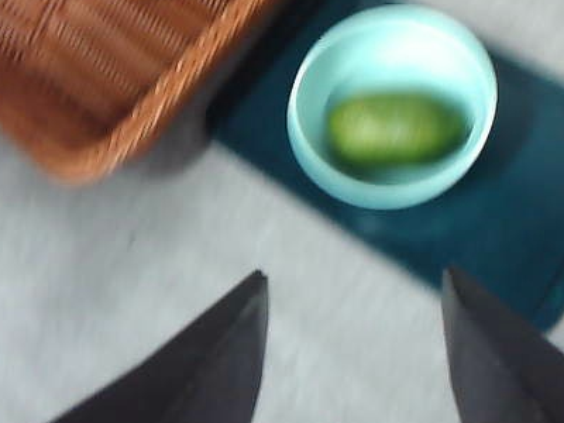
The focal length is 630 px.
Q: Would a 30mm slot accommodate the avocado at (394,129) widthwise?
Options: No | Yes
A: No
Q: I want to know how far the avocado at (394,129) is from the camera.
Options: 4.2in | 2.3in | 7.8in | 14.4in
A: 14.4in
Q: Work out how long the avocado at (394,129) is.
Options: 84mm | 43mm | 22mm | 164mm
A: 84mm
